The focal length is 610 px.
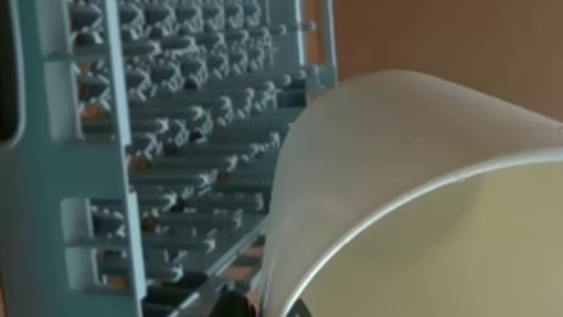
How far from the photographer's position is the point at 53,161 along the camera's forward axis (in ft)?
1.22

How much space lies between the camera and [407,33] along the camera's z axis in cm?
103.2

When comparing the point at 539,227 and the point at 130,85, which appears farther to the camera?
the point at 130,85

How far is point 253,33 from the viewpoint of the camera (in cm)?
72.2

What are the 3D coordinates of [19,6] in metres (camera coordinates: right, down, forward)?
(-0.156, -0.090, 0.353)

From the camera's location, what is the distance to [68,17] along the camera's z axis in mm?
355

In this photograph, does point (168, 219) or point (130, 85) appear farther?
point (168, 219)

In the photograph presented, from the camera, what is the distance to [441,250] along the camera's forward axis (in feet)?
0.50

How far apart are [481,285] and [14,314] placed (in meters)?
0.34

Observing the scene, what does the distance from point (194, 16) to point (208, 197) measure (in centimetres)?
18.2

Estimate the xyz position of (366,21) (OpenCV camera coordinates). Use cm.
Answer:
(14.6, -23.7, 104.9)

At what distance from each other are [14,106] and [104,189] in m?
0.08

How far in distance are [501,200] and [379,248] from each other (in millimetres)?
31

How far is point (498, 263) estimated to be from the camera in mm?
147

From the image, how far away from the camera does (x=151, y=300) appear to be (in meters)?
0.51

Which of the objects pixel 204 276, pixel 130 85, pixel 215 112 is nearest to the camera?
pixel 130 85

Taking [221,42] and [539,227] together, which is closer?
[539,227]

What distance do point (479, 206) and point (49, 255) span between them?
31.1 centimetres

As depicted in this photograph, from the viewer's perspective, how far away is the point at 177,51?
57.8cm

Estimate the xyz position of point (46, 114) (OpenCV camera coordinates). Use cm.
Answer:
(-14.2, -2.7, 36.5)

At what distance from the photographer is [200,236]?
573mm

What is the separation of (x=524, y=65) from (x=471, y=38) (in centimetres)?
9.2

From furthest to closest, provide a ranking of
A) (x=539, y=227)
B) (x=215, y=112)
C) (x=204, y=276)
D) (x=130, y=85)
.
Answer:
(x=215, y=112), (x=204, y=276), (x=130, y=85), (x=539, y=227)
